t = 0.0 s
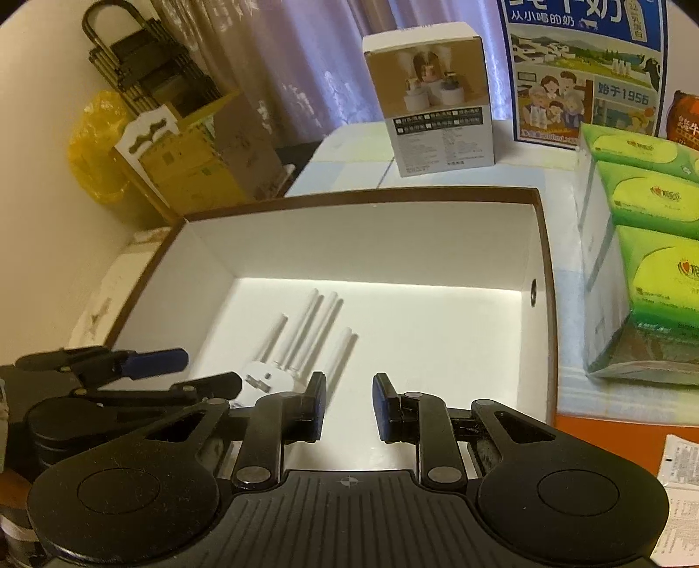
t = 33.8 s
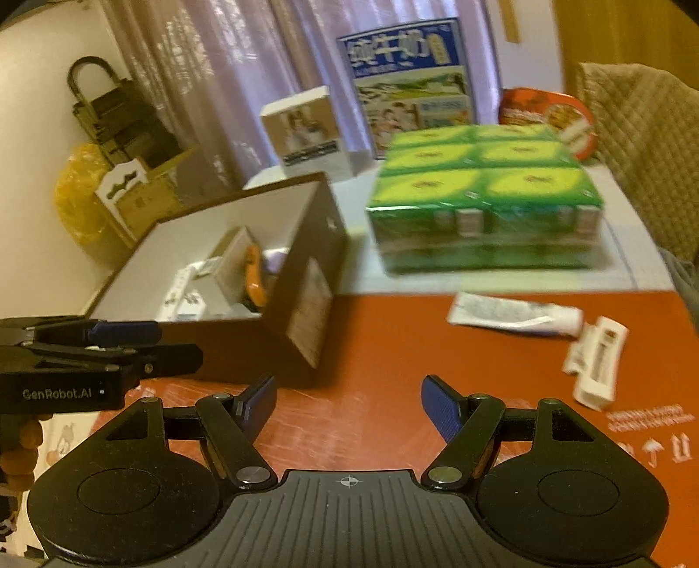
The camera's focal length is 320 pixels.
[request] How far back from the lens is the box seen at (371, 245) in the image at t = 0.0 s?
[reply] 281mm.
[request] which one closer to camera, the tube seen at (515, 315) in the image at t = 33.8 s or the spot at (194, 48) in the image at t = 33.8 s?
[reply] The tube seen at (515, 315) in the image at t = 33.8 s.
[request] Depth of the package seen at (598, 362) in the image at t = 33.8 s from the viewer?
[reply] 224mm.
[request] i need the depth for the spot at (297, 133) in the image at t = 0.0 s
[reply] 1561mm.
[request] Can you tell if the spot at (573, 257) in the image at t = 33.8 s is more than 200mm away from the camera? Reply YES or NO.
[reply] YES.
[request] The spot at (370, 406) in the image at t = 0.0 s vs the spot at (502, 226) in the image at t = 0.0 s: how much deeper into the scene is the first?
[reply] 46mm.
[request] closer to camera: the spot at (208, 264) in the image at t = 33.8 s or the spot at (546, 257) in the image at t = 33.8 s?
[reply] The spot at (546, 257) in the image at t = 33.8 s.
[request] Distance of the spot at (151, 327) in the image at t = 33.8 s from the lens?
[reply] 207mm.
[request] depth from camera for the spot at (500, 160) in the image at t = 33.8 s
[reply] 346mm.
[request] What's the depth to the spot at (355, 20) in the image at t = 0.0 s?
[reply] 943mm.
